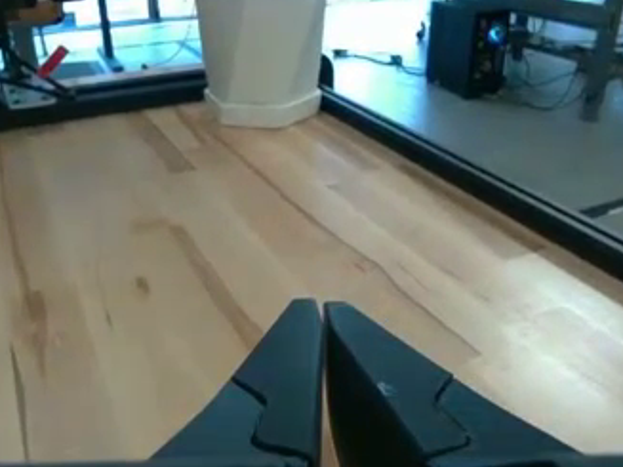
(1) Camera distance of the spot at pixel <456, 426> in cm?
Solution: roughly 6.5 centimeters
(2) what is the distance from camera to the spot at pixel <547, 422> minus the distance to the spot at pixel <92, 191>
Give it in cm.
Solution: roughly -21.6 centimeters
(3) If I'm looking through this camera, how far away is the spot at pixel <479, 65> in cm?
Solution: roughly 357.3 centimeters
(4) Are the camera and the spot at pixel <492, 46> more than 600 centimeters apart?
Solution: no
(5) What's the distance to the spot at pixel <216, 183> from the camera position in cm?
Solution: roughly 53.6 centimeters
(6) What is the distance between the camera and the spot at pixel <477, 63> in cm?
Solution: roughly 355.7 centimeters
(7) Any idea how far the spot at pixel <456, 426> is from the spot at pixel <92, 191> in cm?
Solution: roughly 50.2 centimeters
